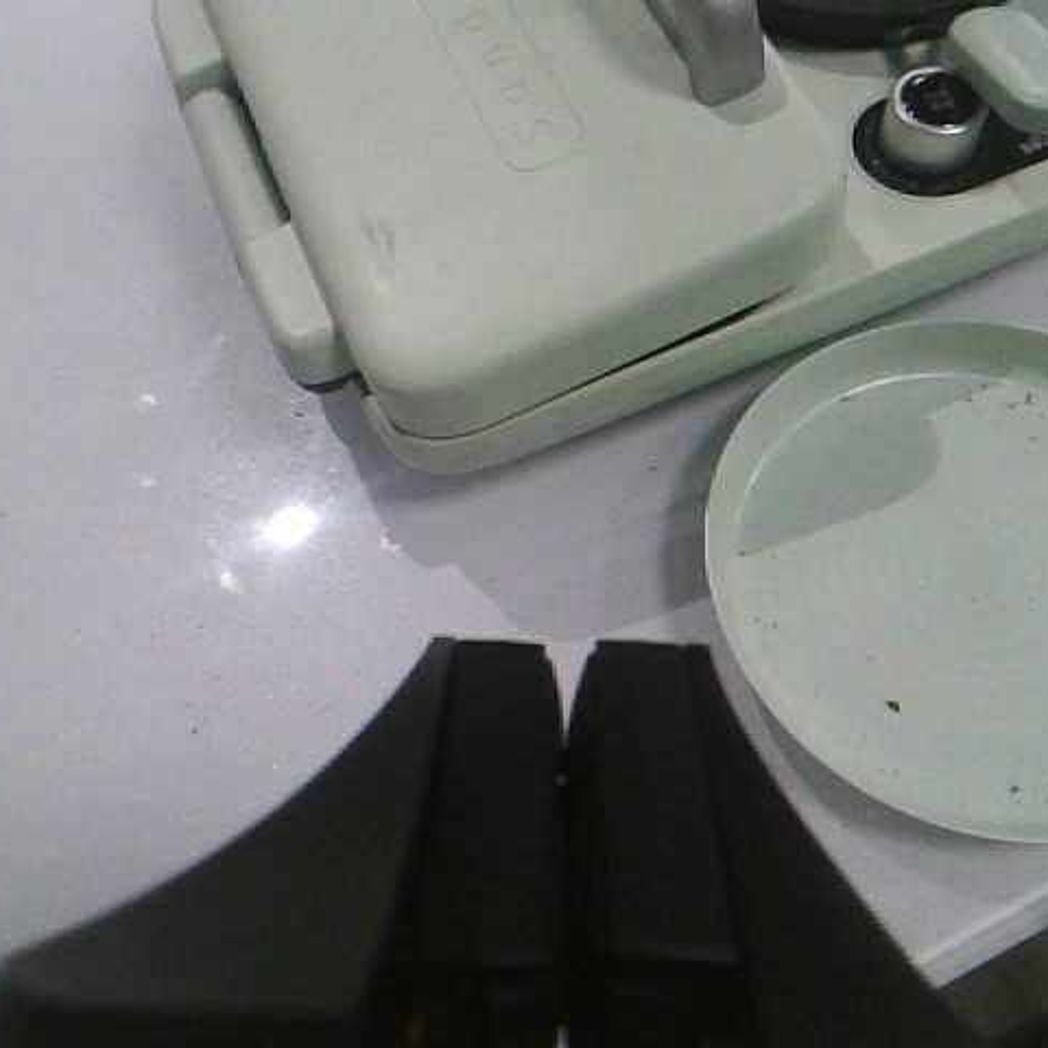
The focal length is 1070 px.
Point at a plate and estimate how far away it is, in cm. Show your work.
Position in the image: (990, 555)
Edges: (986, 324), (986, 835)
Apparent size = 835 - 324 = 511 px
Physical size ≈ 18.1 cm
Distance from the camera = focal length · physical size / apparent size = 1070 · 18.1 / 511 = 37.9 cm
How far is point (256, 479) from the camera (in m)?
0.407
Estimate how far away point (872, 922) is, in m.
0.075
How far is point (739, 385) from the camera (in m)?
0.415
